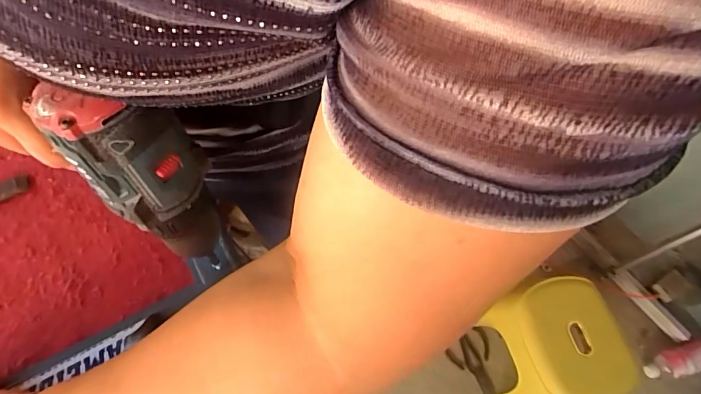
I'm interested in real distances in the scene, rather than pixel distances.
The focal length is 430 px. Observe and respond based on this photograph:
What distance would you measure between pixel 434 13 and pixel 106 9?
0.085 meters

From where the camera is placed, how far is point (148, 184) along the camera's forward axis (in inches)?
8.25

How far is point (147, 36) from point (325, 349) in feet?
0.381

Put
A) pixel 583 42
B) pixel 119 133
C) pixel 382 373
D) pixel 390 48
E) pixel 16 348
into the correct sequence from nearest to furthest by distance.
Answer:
pixel 583 42, pixel 390 48, pixel 382 373, pixel 119 133, pixel 16 348

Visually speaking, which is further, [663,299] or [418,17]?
[663,299]

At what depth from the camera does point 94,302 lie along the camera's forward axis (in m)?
0.340

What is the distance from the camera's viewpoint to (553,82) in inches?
3.56

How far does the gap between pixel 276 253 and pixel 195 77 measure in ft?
0.295

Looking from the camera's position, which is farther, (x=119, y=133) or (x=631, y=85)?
(x=119, y=133)

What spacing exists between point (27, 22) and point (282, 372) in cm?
13.9

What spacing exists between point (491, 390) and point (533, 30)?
120.0 cm

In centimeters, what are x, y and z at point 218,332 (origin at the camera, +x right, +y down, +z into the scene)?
(-5.4, 5.5, 17.3)

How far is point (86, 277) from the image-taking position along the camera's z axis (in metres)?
0.345

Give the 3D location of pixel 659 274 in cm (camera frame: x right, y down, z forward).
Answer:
(83.2, 20.8, 121.3)

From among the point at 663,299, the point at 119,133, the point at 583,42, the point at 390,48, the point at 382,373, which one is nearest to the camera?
the point at 583,42

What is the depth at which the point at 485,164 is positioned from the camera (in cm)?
10.6

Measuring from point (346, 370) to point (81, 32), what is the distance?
136mm

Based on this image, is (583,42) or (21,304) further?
(21,304)

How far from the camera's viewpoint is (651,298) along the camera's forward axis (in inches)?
45.94

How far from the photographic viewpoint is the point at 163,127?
203 millimetres

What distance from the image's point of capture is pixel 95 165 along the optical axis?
194 mm

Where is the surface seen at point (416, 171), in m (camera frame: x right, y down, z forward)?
(0.017, -0.007, 0.113)

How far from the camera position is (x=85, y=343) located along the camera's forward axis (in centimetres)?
32.7
